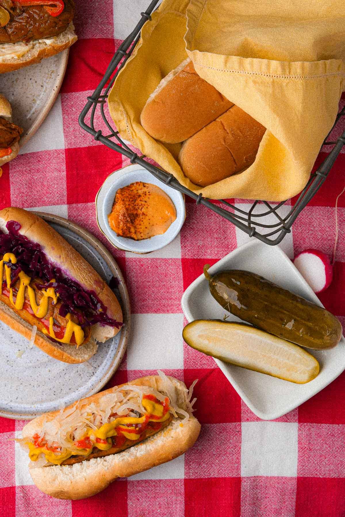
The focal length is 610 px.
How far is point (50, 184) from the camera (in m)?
0.54
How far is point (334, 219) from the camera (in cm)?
53.1
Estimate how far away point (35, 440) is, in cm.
51.7
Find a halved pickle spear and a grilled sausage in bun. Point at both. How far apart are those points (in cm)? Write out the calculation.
Halved pickle spear: pixel (251, 349), depth ≈ 50.2 cm
Grilled sausage in bun: pixel (110, 437), depth ≈ 50.8 cm
Difference across the image ≈ 13.7 cm
Depth difference = 50.8 - 50.2 = 0.6 cm
Total distance = √(difference across the image² + depth difference²) = √(13.7² + 0.6²) = 13.7 cm
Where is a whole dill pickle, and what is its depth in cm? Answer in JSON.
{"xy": [274, 308], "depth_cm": 49.4}
